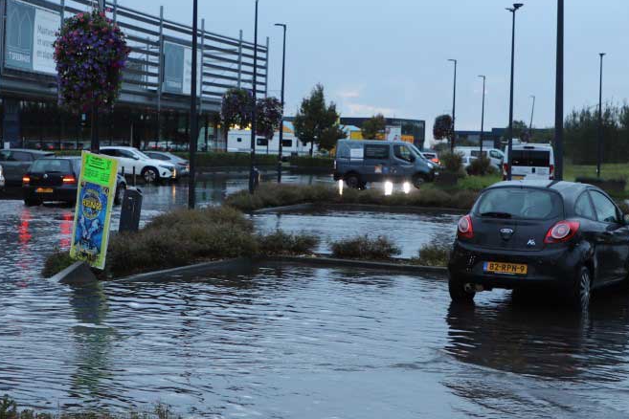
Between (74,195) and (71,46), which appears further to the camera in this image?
(74,195)

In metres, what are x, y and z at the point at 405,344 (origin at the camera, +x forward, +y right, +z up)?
(11.67, 0.85, -1.27)

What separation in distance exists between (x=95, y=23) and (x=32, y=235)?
5.09 metres

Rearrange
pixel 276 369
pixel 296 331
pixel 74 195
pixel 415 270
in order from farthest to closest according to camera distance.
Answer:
pixel 74 195, pixel 415 270, pixel 296 331, pixel 276 369

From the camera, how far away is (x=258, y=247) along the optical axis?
19.4 metres

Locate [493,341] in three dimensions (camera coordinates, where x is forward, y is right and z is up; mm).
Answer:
(12120, 1737, -1273)

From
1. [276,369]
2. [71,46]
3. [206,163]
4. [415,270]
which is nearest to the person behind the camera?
[276,369]

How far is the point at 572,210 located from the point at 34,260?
802cm

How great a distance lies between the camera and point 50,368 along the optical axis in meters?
9.66

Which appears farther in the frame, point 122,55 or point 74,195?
point 74,195

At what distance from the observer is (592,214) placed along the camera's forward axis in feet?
49.8

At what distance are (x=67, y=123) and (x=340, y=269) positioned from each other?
1930 inches

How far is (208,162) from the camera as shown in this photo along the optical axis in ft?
211

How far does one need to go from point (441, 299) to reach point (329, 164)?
58.1 m

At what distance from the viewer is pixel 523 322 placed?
44.4 ft

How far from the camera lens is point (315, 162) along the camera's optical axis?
7299 cm

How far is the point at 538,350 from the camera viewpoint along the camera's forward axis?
38.1 feet

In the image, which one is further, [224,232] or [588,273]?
[224,232]

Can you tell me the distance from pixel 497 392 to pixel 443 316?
4.35m

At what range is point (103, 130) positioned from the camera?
73.1 metres

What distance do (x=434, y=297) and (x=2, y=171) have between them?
2516 centimetres

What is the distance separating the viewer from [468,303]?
14.9m

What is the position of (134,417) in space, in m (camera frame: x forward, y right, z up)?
(6.38, -0.93, -1.07)
